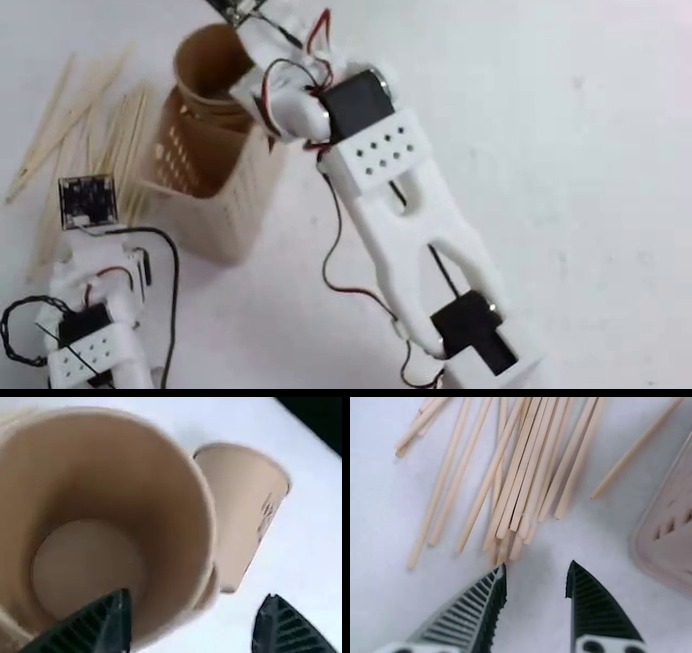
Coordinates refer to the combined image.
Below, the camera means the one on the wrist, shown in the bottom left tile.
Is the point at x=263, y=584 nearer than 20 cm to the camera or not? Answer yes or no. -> No
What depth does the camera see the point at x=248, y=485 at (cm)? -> 29.6 cm
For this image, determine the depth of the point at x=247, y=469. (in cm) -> 29.9 cm
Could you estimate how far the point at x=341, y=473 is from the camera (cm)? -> 42.1 cm
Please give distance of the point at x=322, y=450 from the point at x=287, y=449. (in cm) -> 3.7 cm
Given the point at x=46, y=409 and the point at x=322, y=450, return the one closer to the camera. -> The point at x=46, y=409
